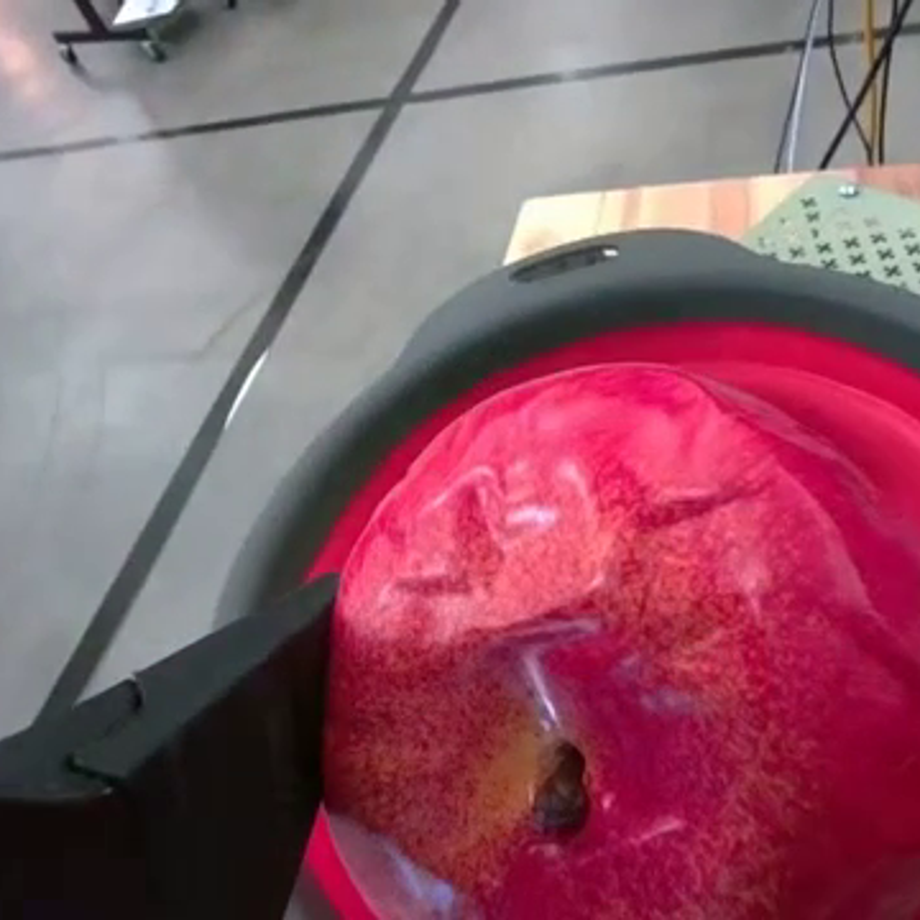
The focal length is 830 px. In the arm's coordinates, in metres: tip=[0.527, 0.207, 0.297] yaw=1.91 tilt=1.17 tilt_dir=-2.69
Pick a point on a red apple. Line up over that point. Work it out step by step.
Red apple: pixel (647, 637)
Going straight down, the gripper lands at: (638, 611)
Offset right in the picture: about 0.004 m
Offset up in the picture: about -0.021 m
Picture right, in the arm's axes = (cos(yaw), sin(yaw)) = (cos(1.91), sin(1.91)) = (-0.333, 0.943)
Picture up, in the arm's axes = (-sin(yaw), cos(yaw)) = (-0.943, -0.333)
Move = offset right * picture right + offset up * picture up = 0.004 * (-0.333, 0.943) + (-0.021) * (-0.943, -0.333) = (0.018, 0.011) m
Goal = tip + move = (0.527, 0.207) + (0.018, 0.011) = (0.545, 0.218) m
Length of the move = sqrt(0.018^2 + 0.011^2) = 0.021 m
Already lined up (within 0.02 m)? 0.021 >= 0.02, so no
